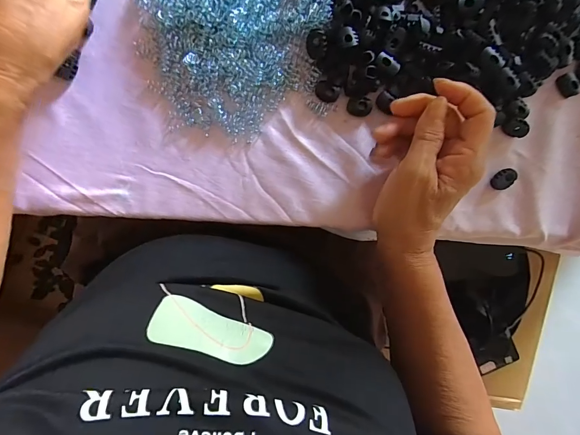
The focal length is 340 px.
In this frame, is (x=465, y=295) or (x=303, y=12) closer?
(x=303, y=12)

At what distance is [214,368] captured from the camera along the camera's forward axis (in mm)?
197

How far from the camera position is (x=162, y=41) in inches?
11.81

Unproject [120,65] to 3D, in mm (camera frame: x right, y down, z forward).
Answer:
(-148, -133, 311)

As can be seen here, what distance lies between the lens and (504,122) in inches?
12.11

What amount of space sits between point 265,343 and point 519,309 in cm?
53.0

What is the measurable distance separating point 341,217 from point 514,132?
0.180 meters

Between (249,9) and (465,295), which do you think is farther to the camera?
(465,295)

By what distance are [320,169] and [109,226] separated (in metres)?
0.259

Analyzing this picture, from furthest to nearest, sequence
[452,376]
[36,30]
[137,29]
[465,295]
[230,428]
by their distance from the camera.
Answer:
[465,295], [137,29], [452,376], [36,30], [230,428]

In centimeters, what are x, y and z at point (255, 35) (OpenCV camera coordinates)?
(-2.9, -15.4, 29.7)

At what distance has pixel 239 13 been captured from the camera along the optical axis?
291 millimetres

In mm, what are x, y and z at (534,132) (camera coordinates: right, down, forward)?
(229, -79, 311)

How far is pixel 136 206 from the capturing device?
0.323 metres

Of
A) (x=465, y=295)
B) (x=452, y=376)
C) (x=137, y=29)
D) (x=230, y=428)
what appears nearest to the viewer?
(x=230, y=428)

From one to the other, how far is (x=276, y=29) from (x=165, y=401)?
28.9cm

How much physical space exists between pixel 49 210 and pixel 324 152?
0.851ft

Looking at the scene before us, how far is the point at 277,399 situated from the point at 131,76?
0.951 feet

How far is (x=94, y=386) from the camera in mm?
175

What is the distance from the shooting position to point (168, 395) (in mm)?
172

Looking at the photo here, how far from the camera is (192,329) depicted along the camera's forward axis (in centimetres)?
21.7

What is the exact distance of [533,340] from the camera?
57.6 centimetres
